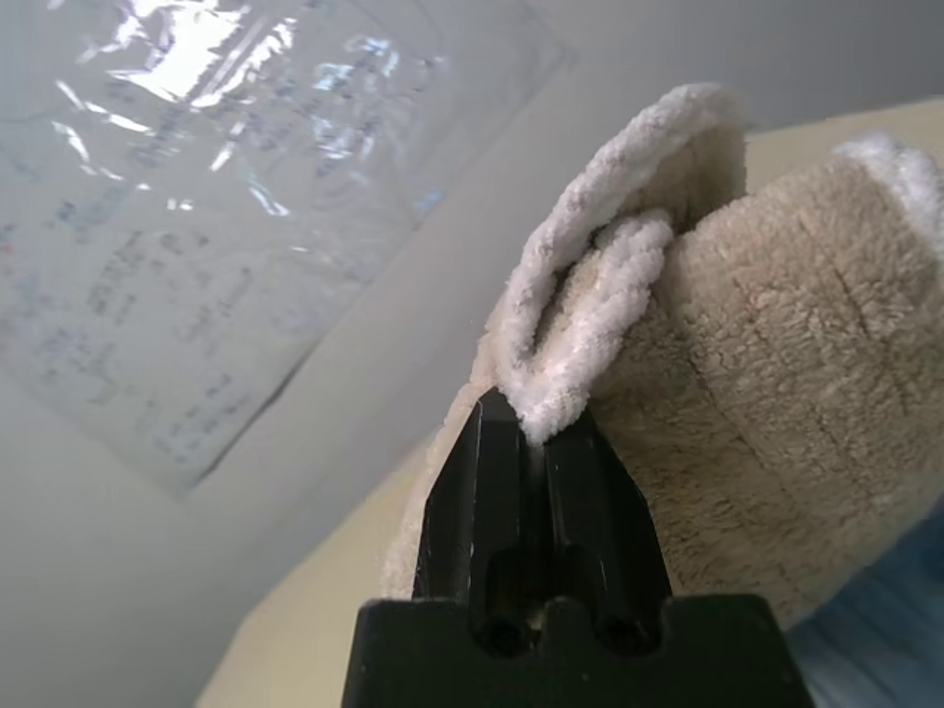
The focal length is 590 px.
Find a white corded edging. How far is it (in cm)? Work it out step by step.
Location: (549, 397)
Edge pixels: (544, 222), (654, 279)
Apparent size = √((654 - 544)² + (279 - 222)²) = 124 px
Actual size ≈ 2.4 cm
Depth = focal length × actual size / apparent size = 590 × 2.4 / 124 = 11.4 cm
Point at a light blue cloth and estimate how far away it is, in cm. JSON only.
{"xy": [890, 605], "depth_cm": 19.2}
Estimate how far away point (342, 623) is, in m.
0.71
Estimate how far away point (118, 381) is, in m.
1.16
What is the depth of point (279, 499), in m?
1.27
